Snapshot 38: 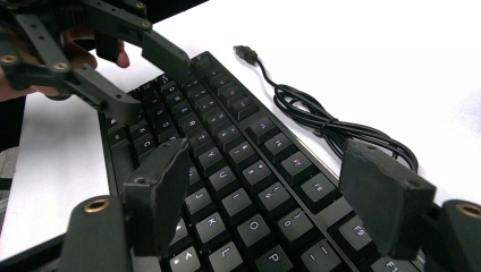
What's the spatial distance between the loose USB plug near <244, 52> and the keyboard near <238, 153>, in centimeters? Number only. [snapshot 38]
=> 14.3
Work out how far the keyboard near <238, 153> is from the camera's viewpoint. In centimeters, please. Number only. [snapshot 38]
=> 16.0
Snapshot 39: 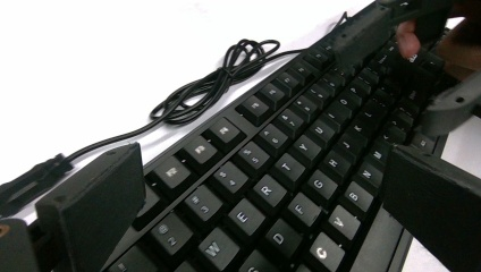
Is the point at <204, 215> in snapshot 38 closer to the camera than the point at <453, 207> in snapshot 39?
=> No
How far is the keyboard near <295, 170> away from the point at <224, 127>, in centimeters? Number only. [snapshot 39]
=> 4.6
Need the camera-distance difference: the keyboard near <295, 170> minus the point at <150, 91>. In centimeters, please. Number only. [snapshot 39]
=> -4.3
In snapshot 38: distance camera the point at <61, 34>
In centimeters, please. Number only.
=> 19.1
